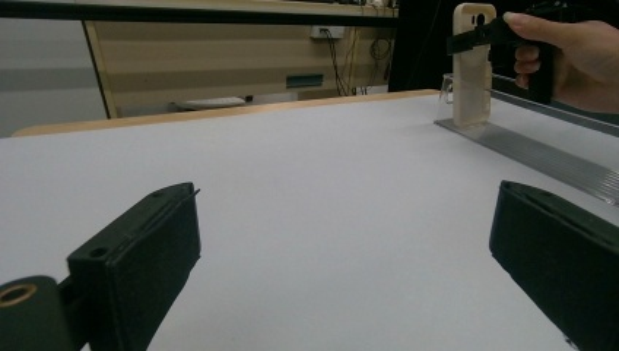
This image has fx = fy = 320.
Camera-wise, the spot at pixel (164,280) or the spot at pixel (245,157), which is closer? the spot at pixel (164,280)
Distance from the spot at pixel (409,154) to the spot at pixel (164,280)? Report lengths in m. 0.357 m
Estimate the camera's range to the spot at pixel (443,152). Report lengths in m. 0.400 m
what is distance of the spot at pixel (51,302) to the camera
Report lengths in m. 0.052 m
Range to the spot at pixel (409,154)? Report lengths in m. 0.391 m
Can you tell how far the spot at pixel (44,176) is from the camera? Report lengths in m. 0.297 m
